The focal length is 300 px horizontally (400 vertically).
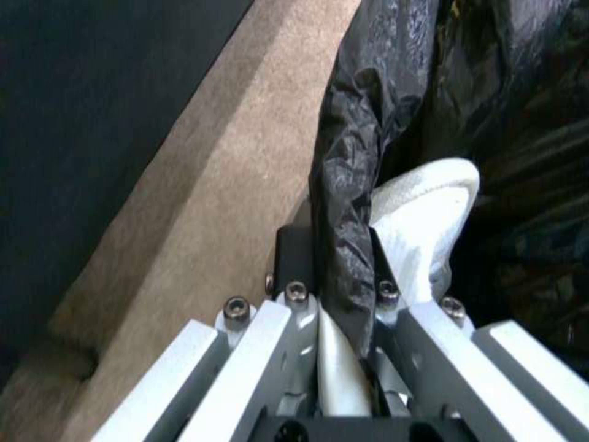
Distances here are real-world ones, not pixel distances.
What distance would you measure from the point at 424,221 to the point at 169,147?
0.417 meters

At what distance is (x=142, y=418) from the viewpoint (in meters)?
0.063

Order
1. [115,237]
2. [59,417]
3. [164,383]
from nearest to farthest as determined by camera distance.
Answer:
[164,383]
[59,417]
[115,237]

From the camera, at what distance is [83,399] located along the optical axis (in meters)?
0.337

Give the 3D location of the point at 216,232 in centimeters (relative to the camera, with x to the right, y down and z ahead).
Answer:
(-11.2, 1.4, 43.8)

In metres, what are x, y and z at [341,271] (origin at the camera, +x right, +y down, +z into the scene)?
(0.016, 0.012, 0.098)

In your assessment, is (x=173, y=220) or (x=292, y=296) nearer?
(x=292, y=296)

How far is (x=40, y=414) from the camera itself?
1.060 feet

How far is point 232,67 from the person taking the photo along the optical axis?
54.1cm

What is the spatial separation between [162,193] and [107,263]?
0.100 meters

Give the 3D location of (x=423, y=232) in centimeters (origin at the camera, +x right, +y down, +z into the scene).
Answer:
(6.1, 0.4, 13.9)

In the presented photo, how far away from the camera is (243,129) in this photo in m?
0.507

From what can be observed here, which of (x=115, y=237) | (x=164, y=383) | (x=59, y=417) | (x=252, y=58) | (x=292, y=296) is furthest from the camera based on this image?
(x=252, y=58)

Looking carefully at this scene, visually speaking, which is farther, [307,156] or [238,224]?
[307,156]

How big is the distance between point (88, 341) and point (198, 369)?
365 mm

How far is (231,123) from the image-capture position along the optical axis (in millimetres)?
504

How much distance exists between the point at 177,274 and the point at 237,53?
0.330 meters

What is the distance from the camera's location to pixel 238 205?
18.10 inches

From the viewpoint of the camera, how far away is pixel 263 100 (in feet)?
1.764

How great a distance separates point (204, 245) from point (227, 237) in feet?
0.112

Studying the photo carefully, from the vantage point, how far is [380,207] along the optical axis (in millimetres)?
140

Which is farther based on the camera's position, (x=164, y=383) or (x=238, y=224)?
(x=238, y=224)

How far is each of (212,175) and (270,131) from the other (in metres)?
0.120
